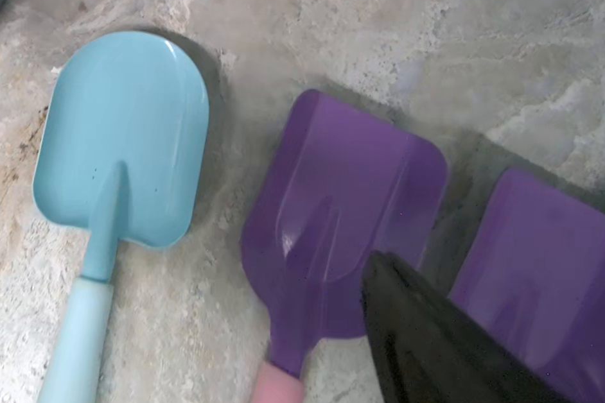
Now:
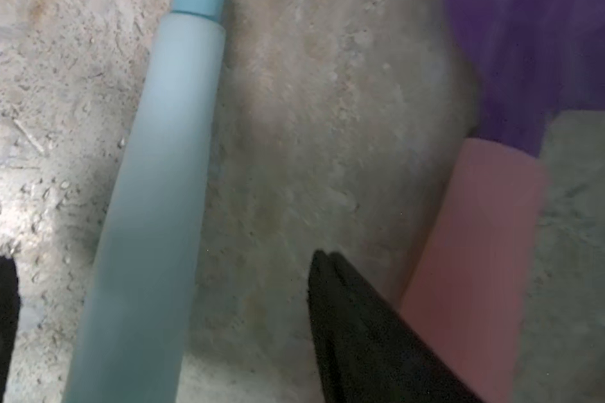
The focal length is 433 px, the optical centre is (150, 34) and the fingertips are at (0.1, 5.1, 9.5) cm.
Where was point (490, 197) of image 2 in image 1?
out of view
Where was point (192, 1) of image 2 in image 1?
[93, 268]
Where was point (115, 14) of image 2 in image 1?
[48, 269]
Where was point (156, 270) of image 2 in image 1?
out of view
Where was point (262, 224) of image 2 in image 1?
out of view
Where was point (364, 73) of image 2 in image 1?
[204, 311]
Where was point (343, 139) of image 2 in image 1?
[192, 359]
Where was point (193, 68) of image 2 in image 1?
[90, 316]
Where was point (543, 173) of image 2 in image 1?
[307, 387]
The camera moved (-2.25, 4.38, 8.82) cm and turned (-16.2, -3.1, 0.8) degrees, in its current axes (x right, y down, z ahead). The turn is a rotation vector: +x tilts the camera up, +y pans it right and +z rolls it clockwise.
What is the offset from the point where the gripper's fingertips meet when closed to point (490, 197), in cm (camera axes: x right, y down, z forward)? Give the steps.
Match in image 1: out of view, so can't triangulate
Estimated depth ≈ 10.1 cm
Right of the camera ≈ 7.9 cm
Down from the camera ≈ 3.6 cm
Offset = (right, down, depth) - fingertips = (7.9, 3.6, 10.1) - (0.1, 5.1, 9.5) = (7.8, -1.5, 0.6) cm
Would the fingertips close on that exact spot? no
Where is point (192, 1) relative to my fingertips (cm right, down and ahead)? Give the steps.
Match in image 1: (93, 268)
Lens distortion: small, but non-square pixels can throw off triangulation
Estimated depth ≈ 11.0 cm
Right of the camera = (x - centre x) * depth / focal length = (192 - 150) * 11.0 / 433 = 1.1 cm
Down from the camera = (y - centre y) * depth / focal length = (1 - 34) * 11.0 / 433 = -0.8 cm
Offset = (right, down, depth) - fingertips = (1.1, -0.8, 11.0) - (0.1, 5.1, 9.5) = (1.0, -5.9, 1.5) cm
Would the fingertips close on that exact spot? no
